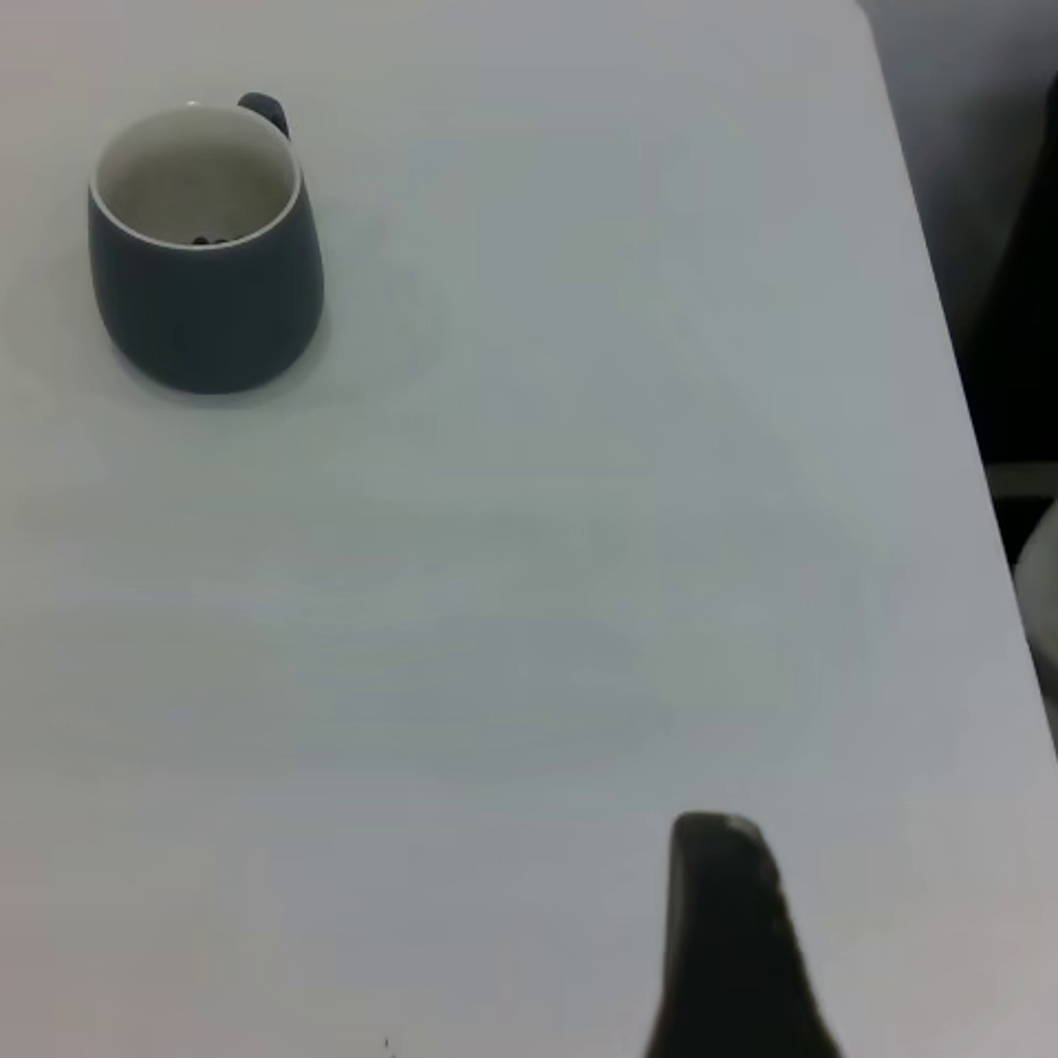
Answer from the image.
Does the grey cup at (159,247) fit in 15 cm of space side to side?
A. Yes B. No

A

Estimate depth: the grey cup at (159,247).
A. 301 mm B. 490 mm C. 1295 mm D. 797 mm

B

